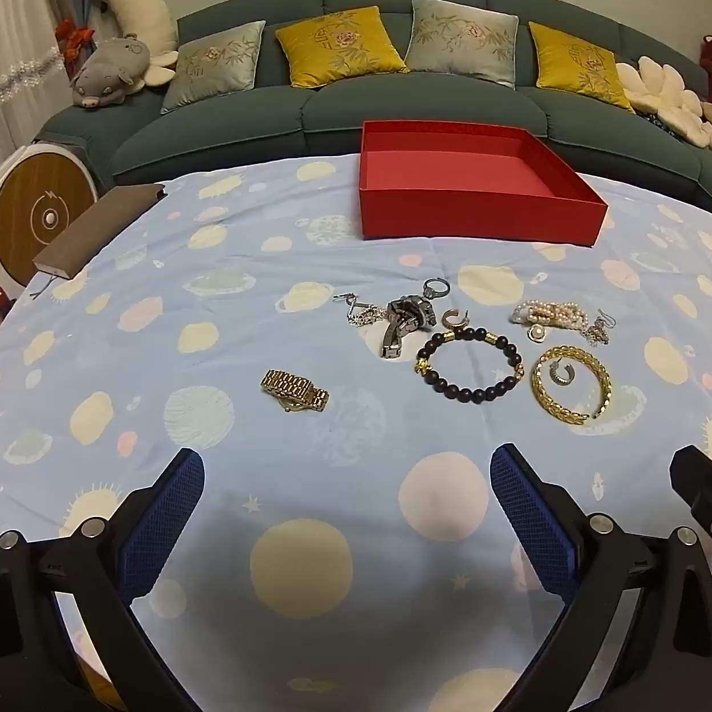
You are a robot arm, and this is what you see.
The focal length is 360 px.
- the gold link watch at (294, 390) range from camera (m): 0.20
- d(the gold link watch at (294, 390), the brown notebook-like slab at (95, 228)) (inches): 17
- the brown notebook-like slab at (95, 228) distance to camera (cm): 39
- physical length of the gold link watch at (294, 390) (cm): 4
